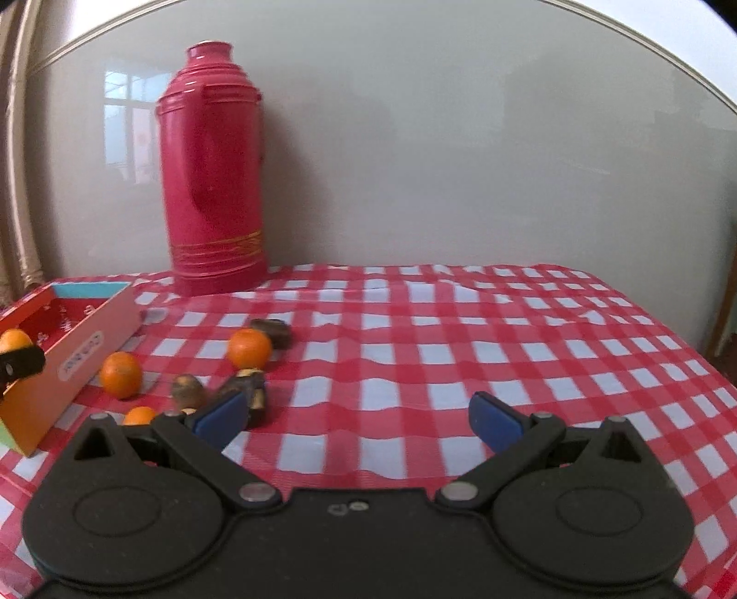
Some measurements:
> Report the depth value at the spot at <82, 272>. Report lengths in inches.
22.9 in
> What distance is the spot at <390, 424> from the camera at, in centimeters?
23.6 cm
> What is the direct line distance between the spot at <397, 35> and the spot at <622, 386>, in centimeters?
57.4 cm
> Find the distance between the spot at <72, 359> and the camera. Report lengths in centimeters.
23.2 cm
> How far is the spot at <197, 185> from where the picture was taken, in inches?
13.9 in
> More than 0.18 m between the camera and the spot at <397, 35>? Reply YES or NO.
YES
